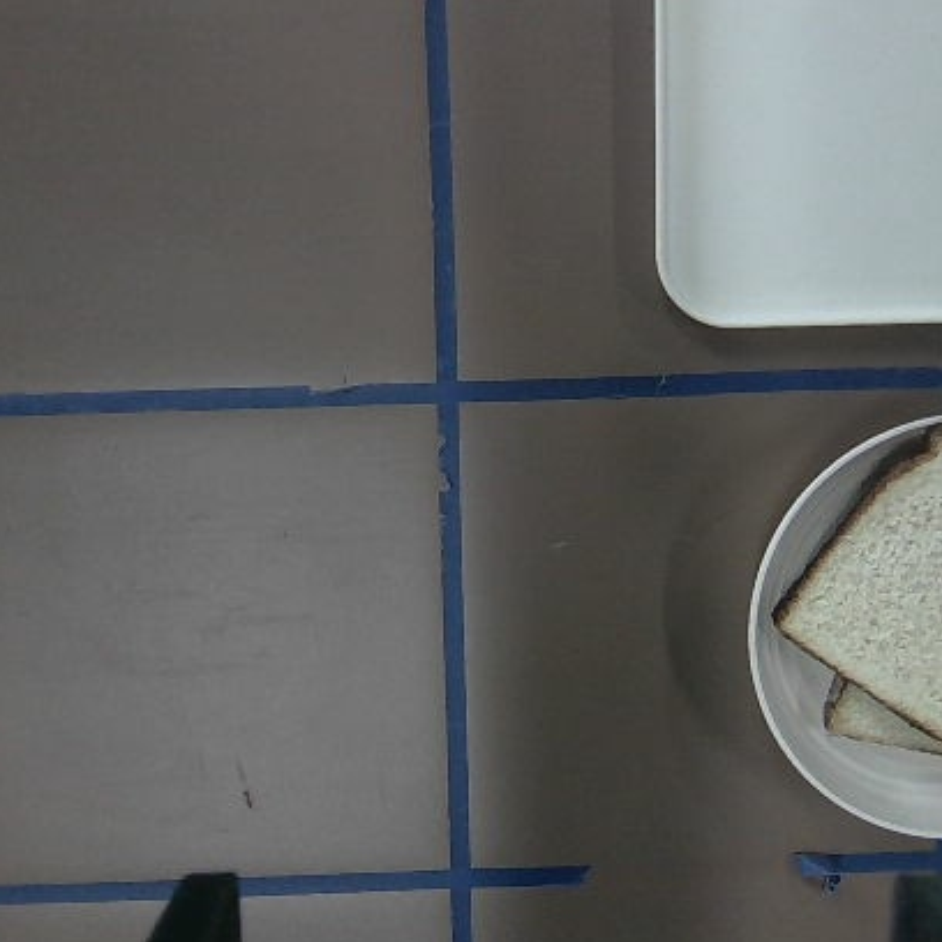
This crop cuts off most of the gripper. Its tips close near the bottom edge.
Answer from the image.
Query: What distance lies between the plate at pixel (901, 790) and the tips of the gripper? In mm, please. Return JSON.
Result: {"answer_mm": 416}
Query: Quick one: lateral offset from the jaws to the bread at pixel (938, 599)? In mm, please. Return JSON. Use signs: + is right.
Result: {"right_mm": 199}
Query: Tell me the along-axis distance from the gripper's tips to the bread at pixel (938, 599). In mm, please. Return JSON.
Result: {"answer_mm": 328}
